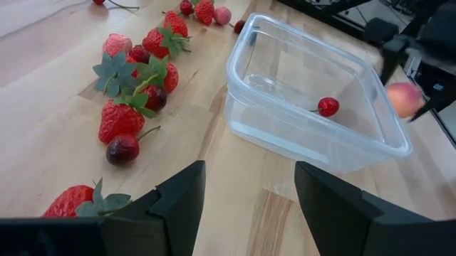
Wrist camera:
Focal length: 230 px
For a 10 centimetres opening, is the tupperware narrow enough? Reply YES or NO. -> NO
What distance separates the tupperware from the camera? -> 34.5 centimetres
